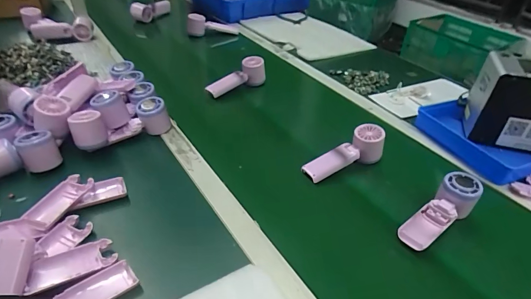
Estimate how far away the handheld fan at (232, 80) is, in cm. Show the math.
Edges: (205, 88), (265, 70)
True span ~ 15.4 cm
Span in pixels = sqrt((265 - 205)**2 + (88 - 70)**2) = 63 px
Focal length ~ 340 px
Depth = focal length * true span / span in pixels = 340 * 15.4 / 63 = 83.1 cm
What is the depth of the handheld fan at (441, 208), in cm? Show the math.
Edges: (473, 175), (409, 247)
True span ~ 14.7 cm
Span in pixels = sqrt((473 - 409)**2 + (247 - 175)**2) = 96 px
Depth = focal length * true span / span in pixels = 340 * 14.7 / 96 = 52.1 cm
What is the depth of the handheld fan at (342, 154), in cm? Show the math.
Edges: (313, 182), (384, 130)
True span ~ 16.2 cm
Span in pixels = sqrt((384 - 313)**2 + (182 - 130)**2) = 88 px
Depth = focal length * true span / span in pixels = 340 * 16.2 / 88 = 62.6 cm
